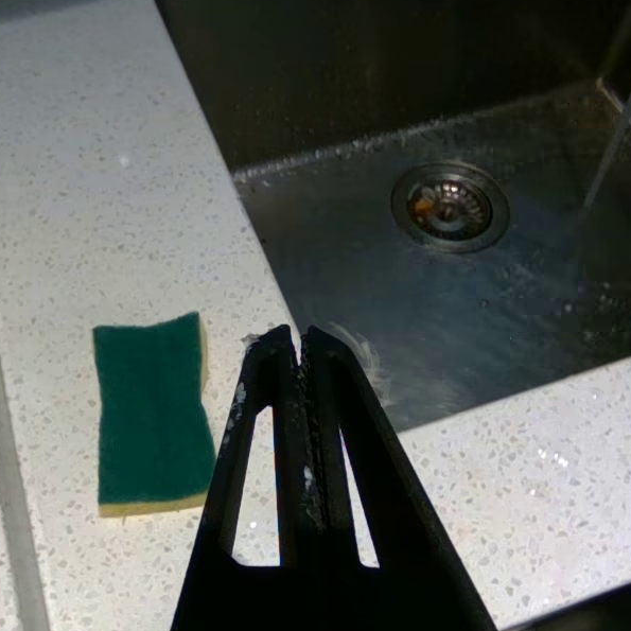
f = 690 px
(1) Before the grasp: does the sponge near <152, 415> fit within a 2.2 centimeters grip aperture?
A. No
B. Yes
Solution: A
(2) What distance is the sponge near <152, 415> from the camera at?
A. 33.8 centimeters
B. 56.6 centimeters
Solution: A
